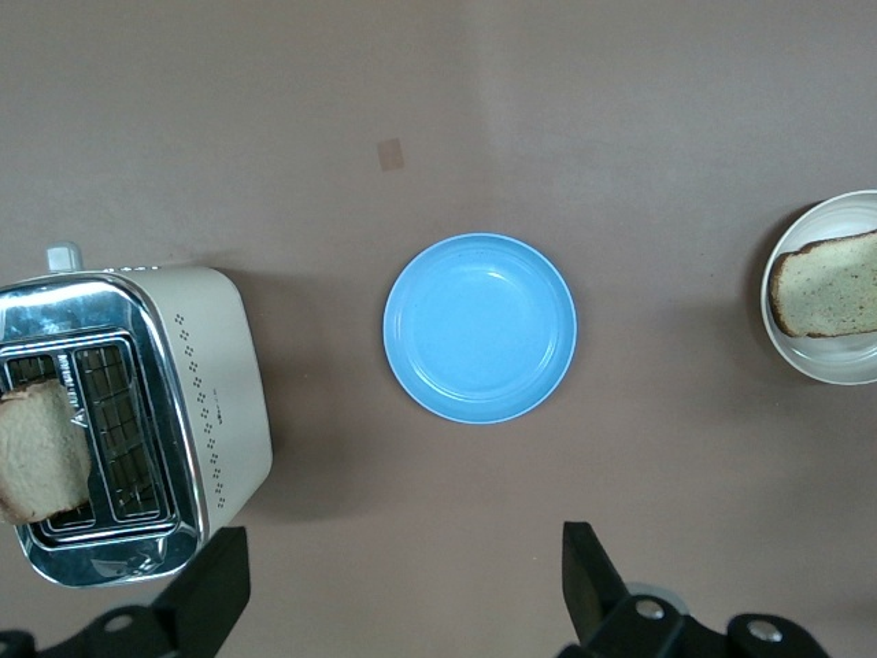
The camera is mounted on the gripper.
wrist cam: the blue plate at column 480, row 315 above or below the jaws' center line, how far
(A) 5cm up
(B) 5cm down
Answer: (A)
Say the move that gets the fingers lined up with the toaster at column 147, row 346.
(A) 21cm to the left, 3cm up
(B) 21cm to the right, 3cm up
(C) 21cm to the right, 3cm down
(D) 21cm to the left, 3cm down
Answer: (A)
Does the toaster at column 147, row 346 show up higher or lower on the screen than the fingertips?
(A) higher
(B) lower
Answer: (A)
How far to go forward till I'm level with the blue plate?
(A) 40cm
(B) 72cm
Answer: (A)
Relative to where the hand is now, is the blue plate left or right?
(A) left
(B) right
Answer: (B)
